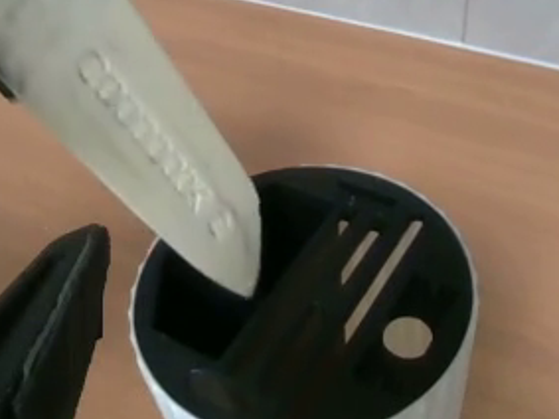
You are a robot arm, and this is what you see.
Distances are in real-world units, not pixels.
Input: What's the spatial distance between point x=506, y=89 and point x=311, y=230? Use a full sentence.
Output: Measured point to point, point x=506, y=89 and point x=311, y=230 are 45.5 centimeters apart.
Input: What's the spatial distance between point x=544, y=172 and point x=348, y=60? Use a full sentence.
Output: Measured point to point, point x=544, y=172 and point x=348, y=60 are 26.7 centimeters apart.
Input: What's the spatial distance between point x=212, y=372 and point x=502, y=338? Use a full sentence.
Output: Measured point to point, point x=212, y=372 and point x=502, y=338 are 29.7 centimeters apart.
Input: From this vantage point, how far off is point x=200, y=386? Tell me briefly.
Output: The z-distance from the camera to point x=200, y=386 is 25.5 centimeters.
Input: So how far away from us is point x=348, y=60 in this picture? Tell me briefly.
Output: The z-distance from the camera to point x=348, y=60 is 75.5 centimeters.
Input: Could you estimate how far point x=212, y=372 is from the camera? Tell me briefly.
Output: The camera is separated from point x=212, y=372 by 25.5 centimeters.
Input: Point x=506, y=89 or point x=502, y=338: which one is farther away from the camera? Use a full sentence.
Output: Of point x=506, y=89 and point x=502, y=338, the one farther from the camera is point x=506, y=89.
